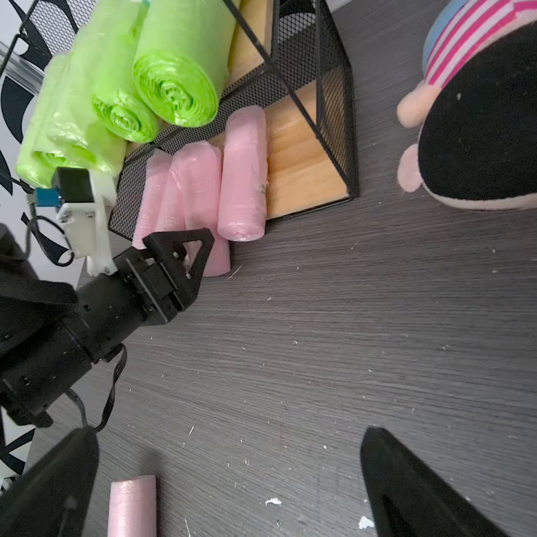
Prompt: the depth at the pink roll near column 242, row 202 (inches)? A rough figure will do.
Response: 12

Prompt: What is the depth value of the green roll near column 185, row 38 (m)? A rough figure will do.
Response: 0.16

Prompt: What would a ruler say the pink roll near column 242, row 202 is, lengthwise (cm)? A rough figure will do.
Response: 14

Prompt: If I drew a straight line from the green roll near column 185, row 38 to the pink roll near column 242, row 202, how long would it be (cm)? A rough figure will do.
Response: 16

